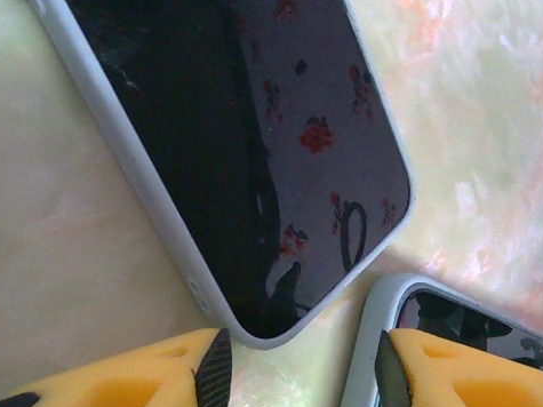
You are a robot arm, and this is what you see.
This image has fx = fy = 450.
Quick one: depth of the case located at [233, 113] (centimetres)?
9.7
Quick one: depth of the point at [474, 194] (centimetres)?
17.4
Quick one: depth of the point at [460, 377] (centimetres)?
6.8
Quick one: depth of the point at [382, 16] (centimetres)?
14.8
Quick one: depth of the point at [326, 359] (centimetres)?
12.2
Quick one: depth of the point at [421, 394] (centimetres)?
6.6
